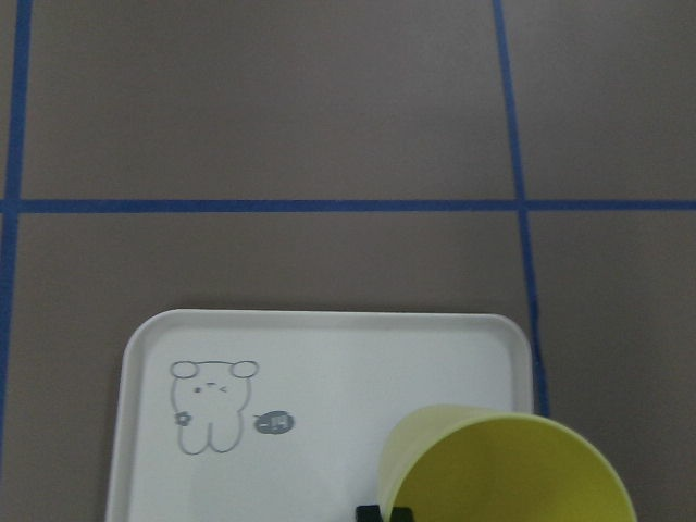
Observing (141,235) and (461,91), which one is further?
(461,91)

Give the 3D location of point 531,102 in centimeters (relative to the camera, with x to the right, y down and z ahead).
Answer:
(17.2, -15.2, 47.7)

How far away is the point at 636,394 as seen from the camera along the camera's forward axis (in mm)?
447

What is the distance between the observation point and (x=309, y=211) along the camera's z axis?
40.6 cm

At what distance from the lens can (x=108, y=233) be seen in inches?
14.41

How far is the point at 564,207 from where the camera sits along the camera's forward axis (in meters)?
0.465

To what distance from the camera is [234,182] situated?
0.395 metres

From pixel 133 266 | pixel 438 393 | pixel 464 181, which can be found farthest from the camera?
pixel 464 181

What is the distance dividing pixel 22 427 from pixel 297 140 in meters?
0.283

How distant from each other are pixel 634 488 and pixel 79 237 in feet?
1.605

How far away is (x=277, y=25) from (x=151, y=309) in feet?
0.844

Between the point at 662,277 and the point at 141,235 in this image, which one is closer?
the point at 141,235

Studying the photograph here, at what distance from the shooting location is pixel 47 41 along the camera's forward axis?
0.380 m

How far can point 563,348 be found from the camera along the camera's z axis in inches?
17.23

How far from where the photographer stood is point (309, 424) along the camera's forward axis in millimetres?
374

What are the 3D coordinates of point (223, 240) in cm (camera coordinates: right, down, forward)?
(-9.5, -1.8, 38.5)

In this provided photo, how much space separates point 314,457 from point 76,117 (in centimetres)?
30.7

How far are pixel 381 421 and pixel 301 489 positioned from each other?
0.076 metres

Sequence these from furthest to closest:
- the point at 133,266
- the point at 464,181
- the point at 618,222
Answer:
the point at 618,222, the point at 464,181, the point at 133,266

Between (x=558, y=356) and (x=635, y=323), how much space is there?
0.088 meters

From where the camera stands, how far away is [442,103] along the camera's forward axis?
1.487 feet

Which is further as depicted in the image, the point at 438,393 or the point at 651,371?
the point at 651,371

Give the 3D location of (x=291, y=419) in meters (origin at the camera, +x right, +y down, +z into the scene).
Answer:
(-0.042, 0.114, 0.371)
